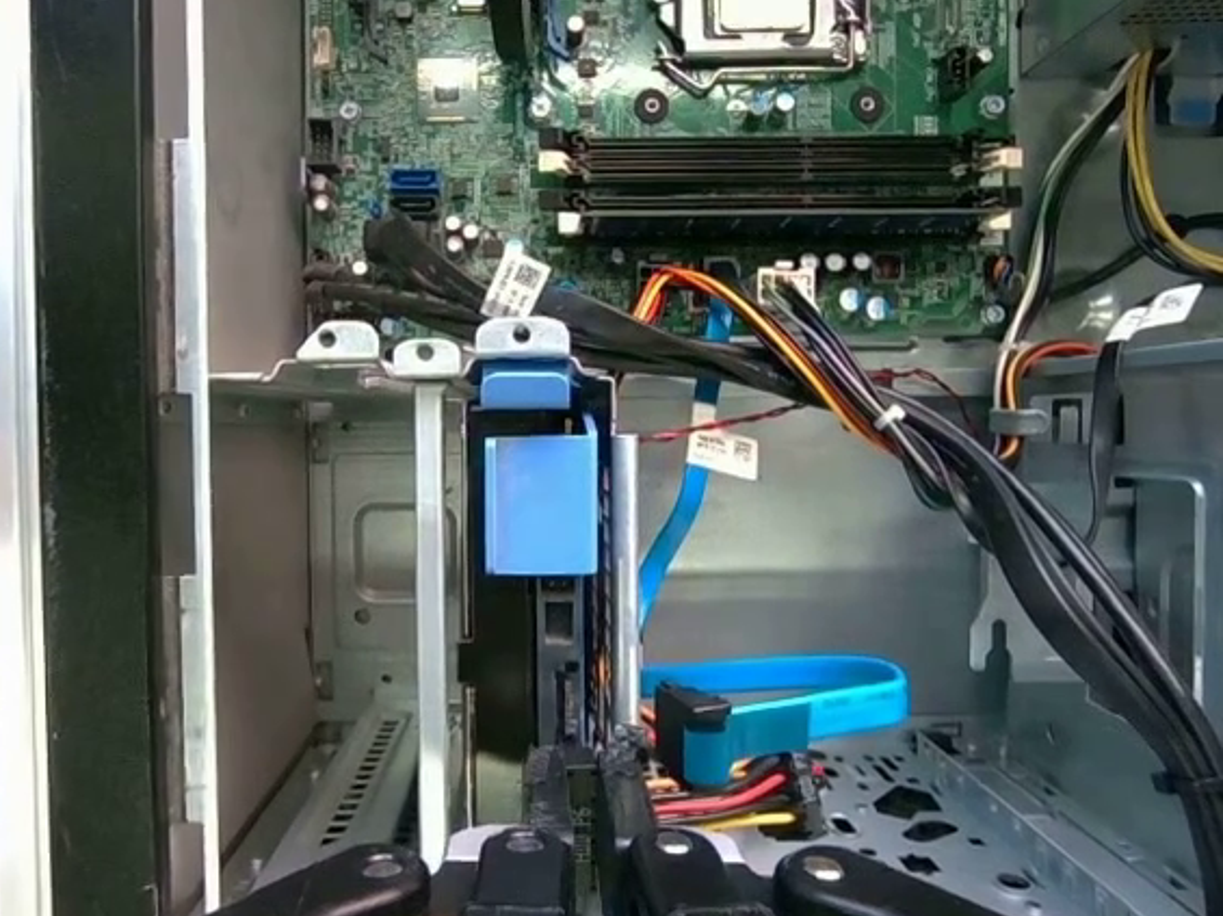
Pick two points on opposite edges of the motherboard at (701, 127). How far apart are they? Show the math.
Physical size ~ 24.0 cm
Edges: (308, 127), (1009, 127)
Apparent size = 1009 - 308 = 701 px
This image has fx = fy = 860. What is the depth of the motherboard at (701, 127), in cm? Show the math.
Depth = focal length * physical size / apparent size = 860 * 24.0 / 701 = 29.4 cm
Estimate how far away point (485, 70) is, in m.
0.295
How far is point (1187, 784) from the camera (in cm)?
18.5
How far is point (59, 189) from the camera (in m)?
0.142
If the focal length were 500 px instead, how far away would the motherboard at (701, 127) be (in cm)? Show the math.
Depth = focal length * physical size / apparent size = 500 * 24.0 / 701 = 17.1 cm
